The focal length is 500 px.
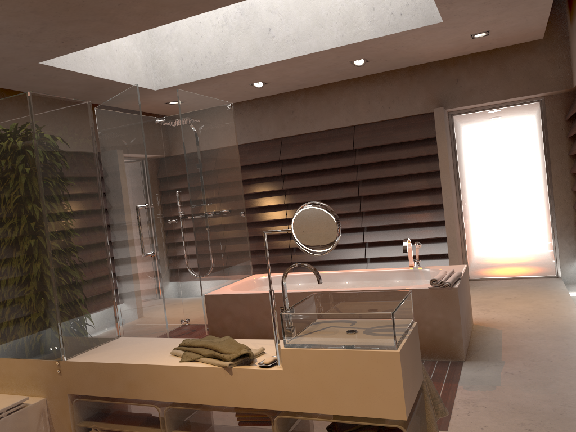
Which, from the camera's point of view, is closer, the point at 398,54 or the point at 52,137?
the point at 52,137

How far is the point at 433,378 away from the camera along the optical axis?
3.09m

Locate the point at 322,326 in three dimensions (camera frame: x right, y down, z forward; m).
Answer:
(0.12, 0.38, 1.72)

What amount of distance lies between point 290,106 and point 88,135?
4.14m

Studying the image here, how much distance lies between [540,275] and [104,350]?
4.95 m

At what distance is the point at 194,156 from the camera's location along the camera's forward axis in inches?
166

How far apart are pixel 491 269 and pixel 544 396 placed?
3299 mm

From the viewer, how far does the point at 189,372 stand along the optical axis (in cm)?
195

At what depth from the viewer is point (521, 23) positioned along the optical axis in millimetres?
4354

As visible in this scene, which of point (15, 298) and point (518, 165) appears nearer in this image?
point (15, 298)

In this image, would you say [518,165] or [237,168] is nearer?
[237,168]

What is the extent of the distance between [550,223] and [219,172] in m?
3.70

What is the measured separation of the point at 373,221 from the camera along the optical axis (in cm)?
599

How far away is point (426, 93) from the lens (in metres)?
5.67

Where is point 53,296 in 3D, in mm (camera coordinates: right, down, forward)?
(-1043, 359, 2220)

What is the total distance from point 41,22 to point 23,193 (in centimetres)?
150

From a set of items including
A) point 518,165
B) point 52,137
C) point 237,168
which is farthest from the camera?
point 518,165

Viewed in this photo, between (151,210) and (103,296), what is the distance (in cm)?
142

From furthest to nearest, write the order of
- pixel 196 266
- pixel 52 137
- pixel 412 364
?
pixel 196 266 → pixel 52 137 → pixel 412 364

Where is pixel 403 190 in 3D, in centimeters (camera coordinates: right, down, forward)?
(134, -29, 579)

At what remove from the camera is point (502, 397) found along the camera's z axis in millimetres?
2734

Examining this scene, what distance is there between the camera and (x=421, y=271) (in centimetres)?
418

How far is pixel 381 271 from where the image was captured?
171 inches
